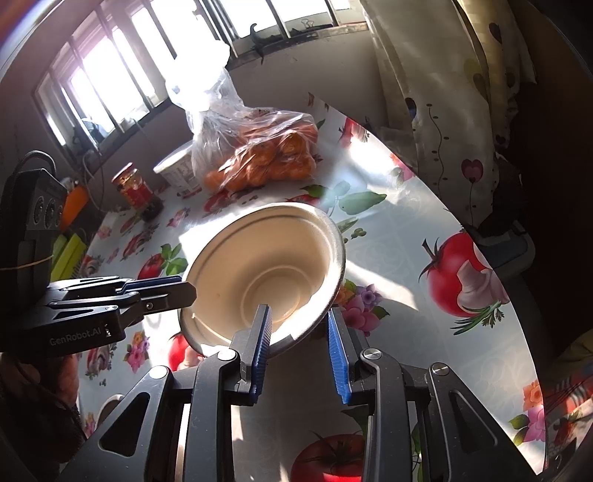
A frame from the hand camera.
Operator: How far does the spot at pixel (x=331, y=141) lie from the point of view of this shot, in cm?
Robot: 33.7 cm
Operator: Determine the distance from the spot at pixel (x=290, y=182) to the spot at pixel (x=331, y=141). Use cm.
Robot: 10.8 cm
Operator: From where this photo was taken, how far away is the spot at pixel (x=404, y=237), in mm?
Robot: 183 mm
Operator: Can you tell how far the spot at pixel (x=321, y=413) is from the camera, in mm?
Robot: 122 mm
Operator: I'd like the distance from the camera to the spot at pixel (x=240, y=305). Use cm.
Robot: 19.1 cm
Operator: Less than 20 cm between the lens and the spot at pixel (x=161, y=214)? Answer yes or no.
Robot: no
